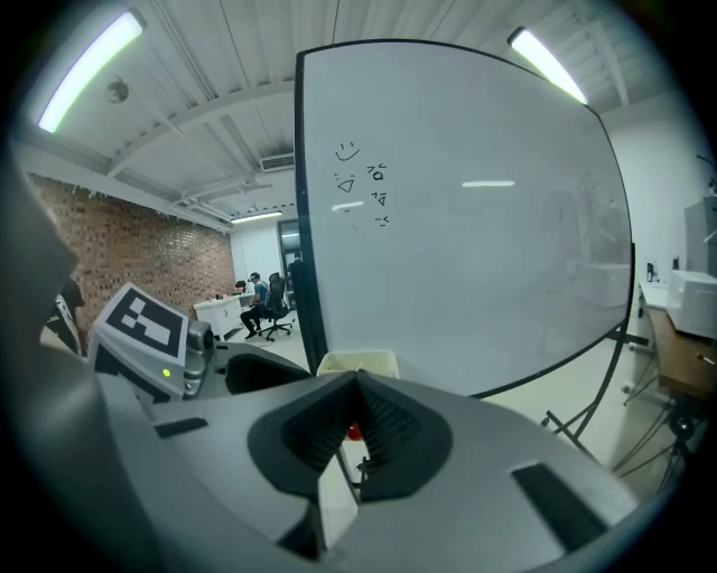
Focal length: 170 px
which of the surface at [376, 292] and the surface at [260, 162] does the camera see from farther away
surface at [260, 162]

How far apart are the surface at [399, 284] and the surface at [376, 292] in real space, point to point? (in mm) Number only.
38

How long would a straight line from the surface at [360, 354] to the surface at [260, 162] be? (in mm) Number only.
2664

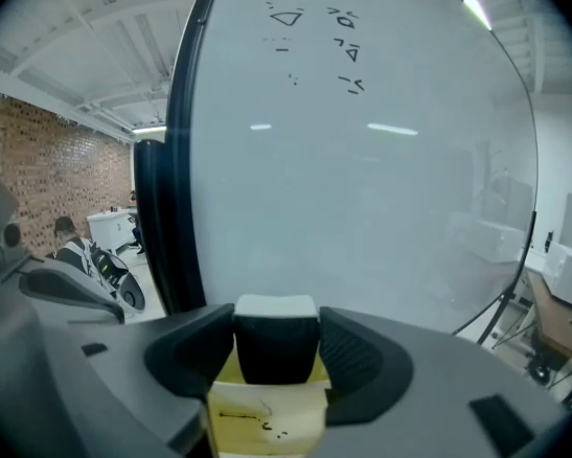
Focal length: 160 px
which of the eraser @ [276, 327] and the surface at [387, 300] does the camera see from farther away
surface at [387, 300]

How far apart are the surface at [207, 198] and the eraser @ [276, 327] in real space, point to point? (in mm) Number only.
96

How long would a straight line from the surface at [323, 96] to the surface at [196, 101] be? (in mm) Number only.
91

